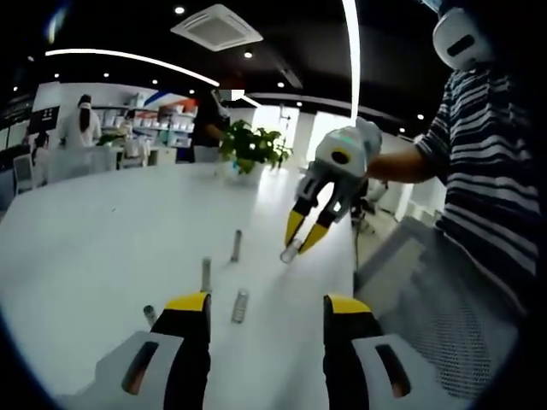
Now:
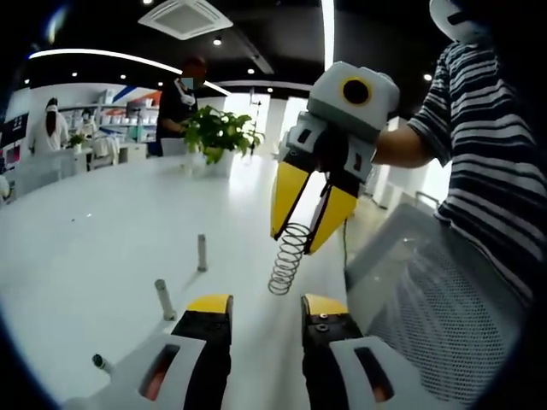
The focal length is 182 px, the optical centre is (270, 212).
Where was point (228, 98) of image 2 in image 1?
[258, 110]
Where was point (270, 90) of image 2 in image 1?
[299, 104]
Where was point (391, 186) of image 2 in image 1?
[412, 205]
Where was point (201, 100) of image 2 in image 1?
[232, 111]
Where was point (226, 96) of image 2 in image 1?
[256, 108]
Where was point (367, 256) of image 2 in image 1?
[375, 262]
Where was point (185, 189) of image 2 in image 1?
[219, 194]
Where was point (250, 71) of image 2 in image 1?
[280, 84]
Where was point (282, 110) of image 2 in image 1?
[310, 125]
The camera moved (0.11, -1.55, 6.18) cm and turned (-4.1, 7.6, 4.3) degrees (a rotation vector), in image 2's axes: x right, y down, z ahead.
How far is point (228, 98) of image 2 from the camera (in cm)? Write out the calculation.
In image 1: (258, 110)
Lens distortion: too large to triangulate
Estimated depth ~ 484.1 cm
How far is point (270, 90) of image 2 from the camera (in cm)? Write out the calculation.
In image 1: (299, 104)
Lens distortion: too large to triangulate
Estimated depth ~ 454.7 cm
